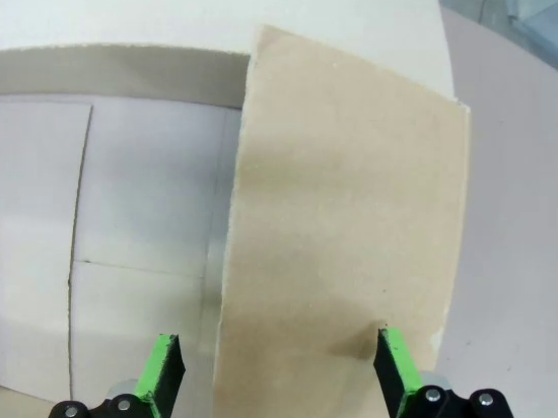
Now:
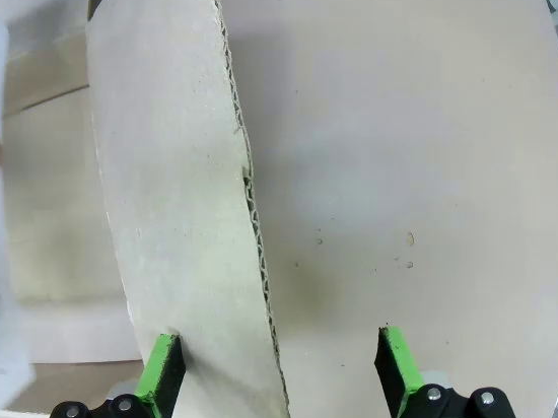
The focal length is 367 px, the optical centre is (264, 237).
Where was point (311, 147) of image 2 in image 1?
[491, 263]
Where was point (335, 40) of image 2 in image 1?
[526, 175]
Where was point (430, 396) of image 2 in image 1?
on the gripper
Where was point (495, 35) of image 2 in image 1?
out of view
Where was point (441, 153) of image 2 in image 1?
[555, 286]
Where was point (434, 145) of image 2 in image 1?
[554, 279]
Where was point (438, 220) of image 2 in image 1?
[538, 336]
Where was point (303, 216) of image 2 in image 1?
[469, 319]
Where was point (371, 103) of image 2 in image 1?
[532, 237]
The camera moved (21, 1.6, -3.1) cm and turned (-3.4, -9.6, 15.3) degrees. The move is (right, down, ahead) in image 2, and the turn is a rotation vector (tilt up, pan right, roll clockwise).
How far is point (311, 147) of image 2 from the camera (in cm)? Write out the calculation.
Match in image 1: (491, 263)
Lens distortion: too large to triangulate
Estimated depth: about 28.0 cm
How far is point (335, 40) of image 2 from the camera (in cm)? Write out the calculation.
Match in image 1: (526, 175)
Lens distortion: too large to triangulate
Estimated depth: about 26.6 cm
